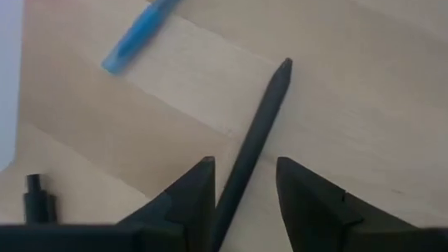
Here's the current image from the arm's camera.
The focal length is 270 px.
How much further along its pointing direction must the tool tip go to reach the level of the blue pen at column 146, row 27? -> approximately 7.4 centimeters
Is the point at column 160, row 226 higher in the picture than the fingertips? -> no
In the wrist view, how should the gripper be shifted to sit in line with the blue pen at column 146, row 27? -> left: 5.7 centimeters and up: 5.3 centimeters
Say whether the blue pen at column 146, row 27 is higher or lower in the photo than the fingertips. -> higher
